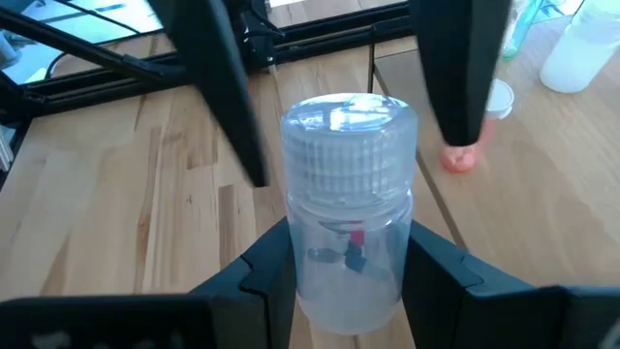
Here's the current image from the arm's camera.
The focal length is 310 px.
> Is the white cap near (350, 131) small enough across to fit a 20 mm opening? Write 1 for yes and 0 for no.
0
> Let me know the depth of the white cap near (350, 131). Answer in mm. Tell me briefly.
Close to 74 mm.
